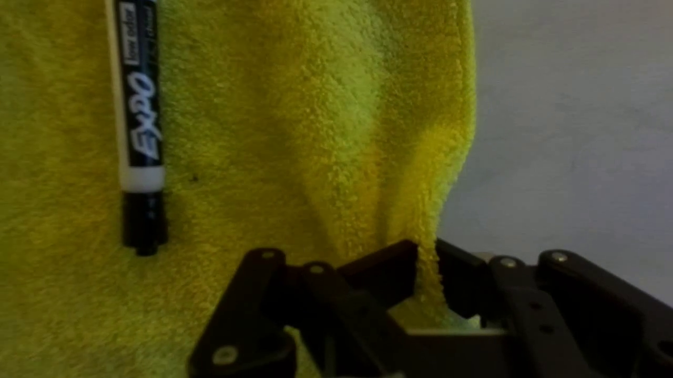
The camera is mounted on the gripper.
Depth reading at the surface at [436, 315]?
(A) 10.1 inches
(B) 5.7 inches

B

Who's closer to the camera, the surface at [81, 213] or the surface at [438, 22]?
(A) the surface at [81, 213]
(B) the surface at [438, 22]

B

what is distance between the surface at [202, 209] and the surface at [438, 22]
(A) 5.1 inches
(B) 2.7 inches

A

Quick one: depth of the surface at [202, 209]?
(A) 7.0 inches
(B) 52.3 inches
(C) 26.7 inches
(D) 13.7 inches

A

From where this photo was taken, how far away is the surface at [379, 150]?
(A) 6.6 inches
(B) 12.6 inches
(C) 3.5 inches

A

If I'm looking through this camera, how far away is the surface at [625, 43]?
(A) 1.7 inches
(B) 6.5 inches
(C) 3.3 inches
(D) 0.9 inches

B

please estimate depth for the surface at [391, 160]
(A) 16.0 inches
(B) 10.2 inches
(C) 4.2 inches
(D) 6.6 inches

D

